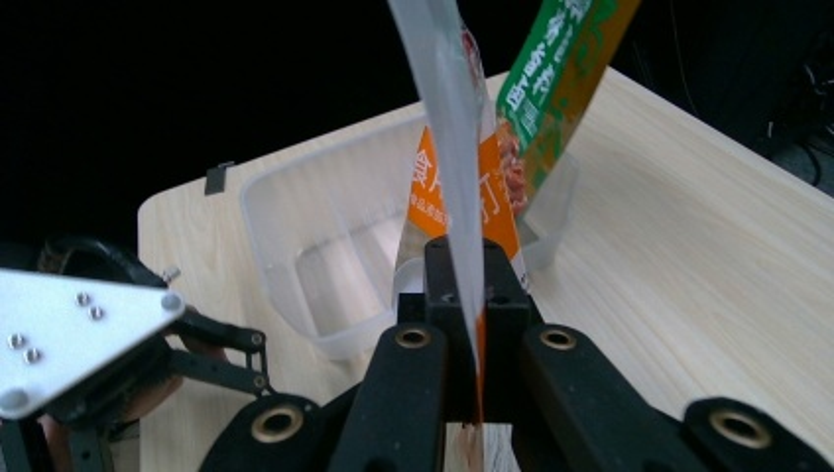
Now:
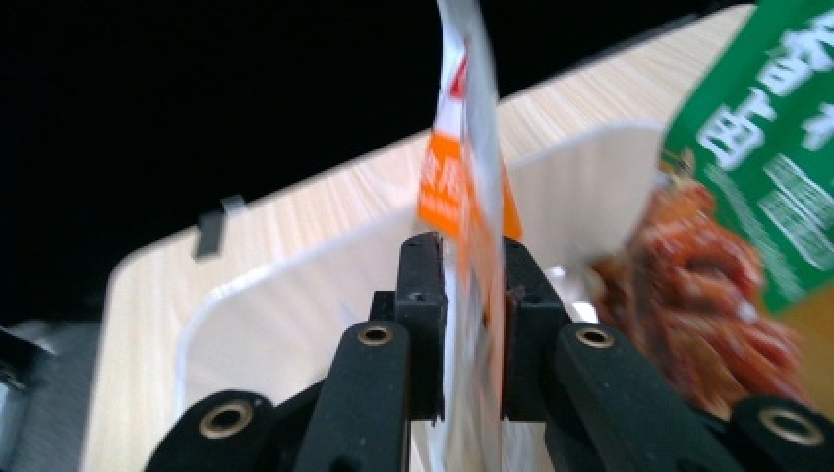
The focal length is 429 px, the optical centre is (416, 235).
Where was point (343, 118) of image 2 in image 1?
[297, 122]
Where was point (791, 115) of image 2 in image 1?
[531, 83]
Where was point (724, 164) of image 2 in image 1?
[514, 108]
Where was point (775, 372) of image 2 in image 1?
[519, 178]
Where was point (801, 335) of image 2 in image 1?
[525, 161]
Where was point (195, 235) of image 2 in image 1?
[202, 179]
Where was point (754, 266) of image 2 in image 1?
[517, 144]
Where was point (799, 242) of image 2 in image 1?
[528, 130]
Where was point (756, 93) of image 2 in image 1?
[523, 76]
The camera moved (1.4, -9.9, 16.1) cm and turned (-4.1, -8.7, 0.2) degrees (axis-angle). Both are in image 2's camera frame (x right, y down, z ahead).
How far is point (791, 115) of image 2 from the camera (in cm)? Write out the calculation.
Match in image 1: (531, 83)
Lens distortion: small
Without the rotation = (531, 83) rotated by (4.1, 8.7, -0.2) degrees = (608, 37)
Disparity in x = 608 - 791 = -183 px
Pixels from centre = 608 - 416 = 192 px
Depth = (focal length · move right - pixels from centre · move ahead) / disparity = (429 · 1.4 - 192 · 16.1) / (-183) = (600.6 - 3091.2) / (-183) = -2490.6 / (-183) = 13.6 cm
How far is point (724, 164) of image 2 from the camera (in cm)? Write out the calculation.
Match in image 1: (514, 108)
Lens distortion: small
Without the rotation = (514, 108) rotated by (4.1, 8.7, -0.2) degrees = (589, 66)
Disparity in x = 589 - 724 = -135 px
Pixels from centre = 589 - 416 = 173 px
Depth = (focal length · move right - pixels from centre · move ahead) / disparity = (429 · 1.4 - 173 · 16.1) / (-135) = (600.6 - 2785.3) / (-135) = -2184.7 / (-135) = 16.2 cm
